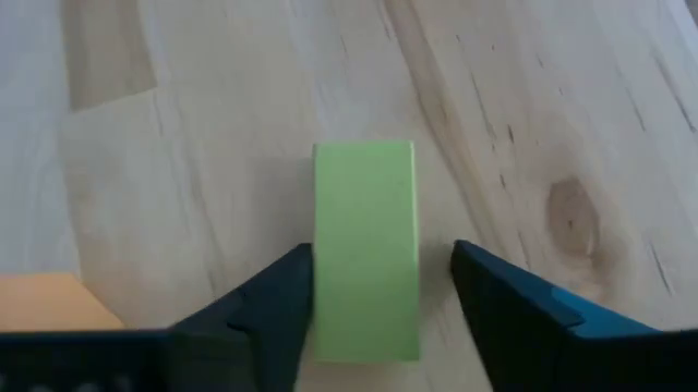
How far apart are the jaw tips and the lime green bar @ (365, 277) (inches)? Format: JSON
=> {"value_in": 0.9}
